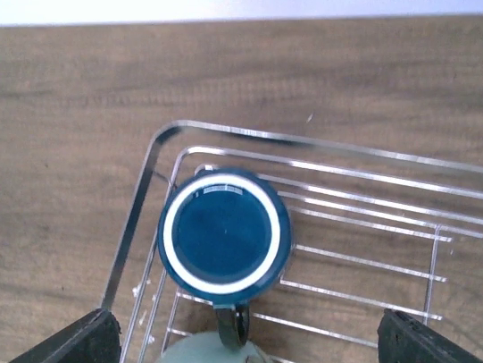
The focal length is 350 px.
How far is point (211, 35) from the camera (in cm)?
37.2
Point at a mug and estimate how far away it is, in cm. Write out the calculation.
Pixel: (223, 228)
Endpoints: (183, 183), (266, 289)
Size in the image = sqrt((266 - 183)^2 + (289 - 183)^2) = 135 px
True size ≈ 8.1 cm
Distance from the camera = focal length * true size / size in the image = 350 * 8.1 / 135 = 21.0 cm
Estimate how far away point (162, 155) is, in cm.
34.8
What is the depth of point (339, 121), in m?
0.333
